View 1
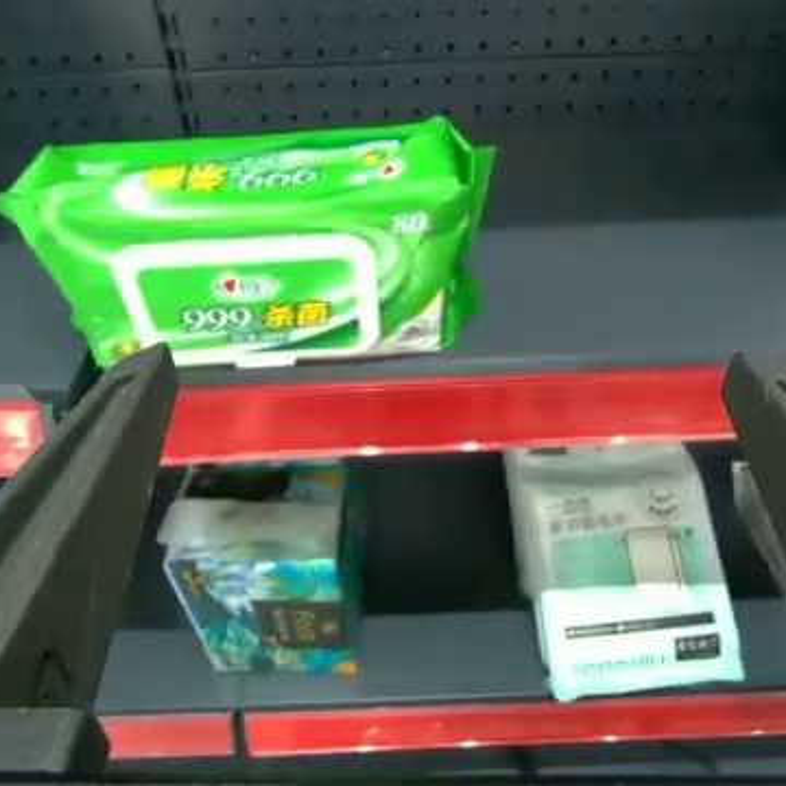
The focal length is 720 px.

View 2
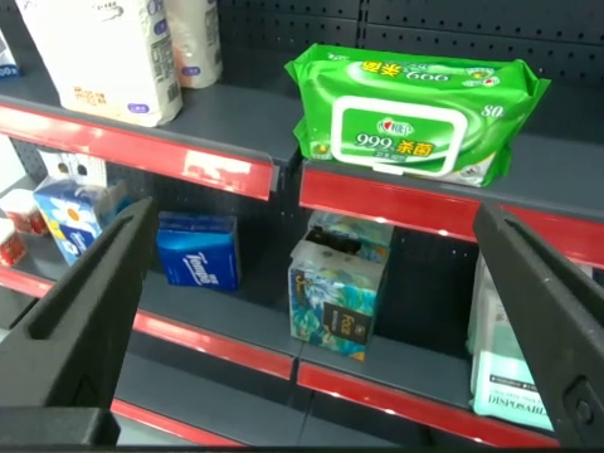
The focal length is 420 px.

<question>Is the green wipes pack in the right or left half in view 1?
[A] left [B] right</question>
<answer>[A]</answer>
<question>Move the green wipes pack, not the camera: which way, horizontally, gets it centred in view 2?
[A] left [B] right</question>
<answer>[A]</answer>
